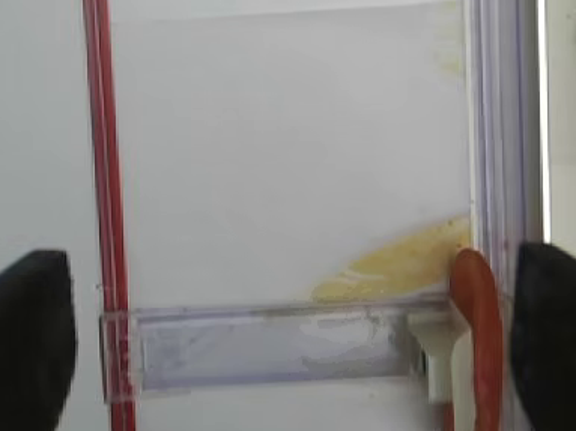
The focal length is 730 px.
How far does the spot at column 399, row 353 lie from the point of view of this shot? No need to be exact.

34cm

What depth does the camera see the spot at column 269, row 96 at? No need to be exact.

32cm

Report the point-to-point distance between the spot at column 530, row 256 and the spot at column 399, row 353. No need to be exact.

23cm

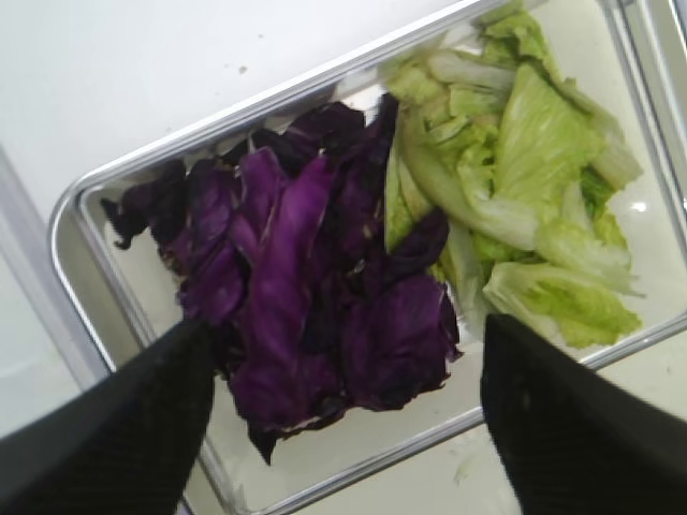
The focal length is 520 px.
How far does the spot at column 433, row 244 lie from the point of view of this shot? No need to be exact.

21cm

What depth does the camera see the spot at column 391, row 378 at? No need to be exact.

20cm

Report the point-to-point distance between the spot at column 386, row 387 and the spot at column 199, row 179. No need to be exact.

11cm

